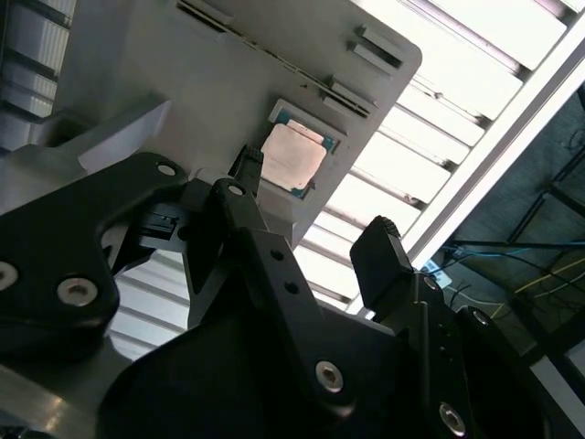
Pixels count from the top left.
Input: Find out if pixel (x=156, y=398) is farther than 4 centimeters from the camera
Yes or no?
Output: yes
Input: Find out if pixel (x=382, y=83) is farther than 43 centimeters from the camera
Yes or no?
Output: no
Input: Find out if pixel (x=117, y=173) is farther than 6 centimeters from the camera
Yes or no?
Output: yes
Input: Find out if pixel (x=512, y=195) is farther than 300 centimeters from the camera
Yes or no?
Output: no
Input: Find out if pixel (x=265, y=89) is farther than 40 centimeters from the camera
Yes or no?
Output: no
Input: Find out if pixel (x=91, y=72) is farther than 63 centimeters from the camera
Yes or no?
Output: no
